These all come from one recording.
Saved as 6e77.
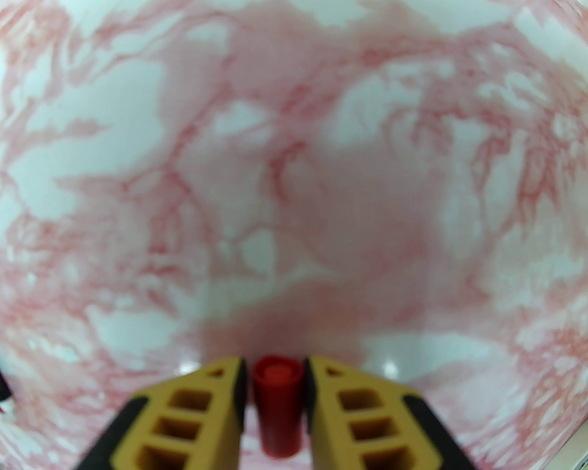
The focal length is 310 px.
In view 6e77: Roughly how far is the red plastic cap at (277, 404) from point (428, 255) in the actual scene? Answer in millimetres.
Looks like 68 millimeters.
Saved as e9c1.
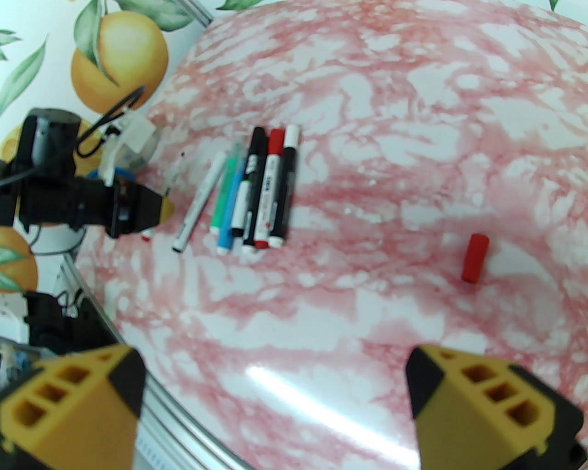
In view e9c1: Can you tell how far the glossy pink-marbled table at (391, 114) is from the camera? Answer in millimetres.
That's 298 millimeters.
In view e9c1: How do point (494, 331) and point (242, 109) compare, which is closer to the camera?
Looks like point (494, 331).
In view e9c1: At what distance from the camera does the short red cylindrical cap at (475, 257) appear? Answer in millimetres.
Roughly 201 millimeters.
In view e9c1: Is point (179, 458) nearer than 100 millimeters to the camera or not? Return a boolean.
false
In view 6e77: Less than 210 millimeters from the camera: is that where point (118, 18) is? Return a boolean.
true
